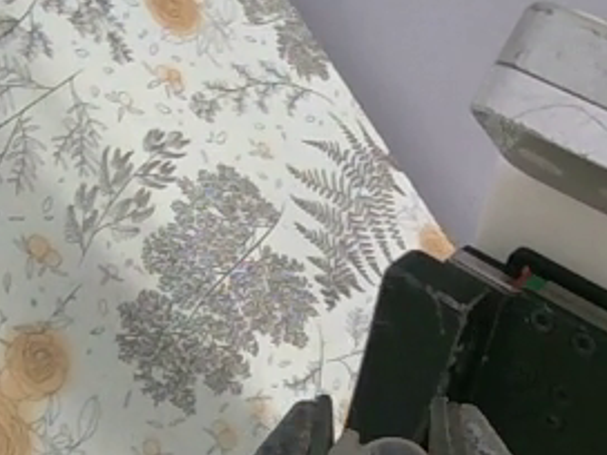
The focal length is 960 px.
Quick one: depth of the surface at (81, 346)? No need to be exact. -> 0.41 meters
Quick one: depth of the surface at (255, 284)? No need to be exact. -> 0.51 meters
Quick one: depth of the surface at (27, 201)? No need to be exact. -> 0.42 meters
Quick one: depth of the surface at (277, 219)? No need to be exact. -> 0.54 meters
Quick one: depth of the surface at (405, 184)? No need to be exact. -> 0.66 meters
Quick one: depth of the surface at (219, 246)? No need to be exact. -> 0.50 meters
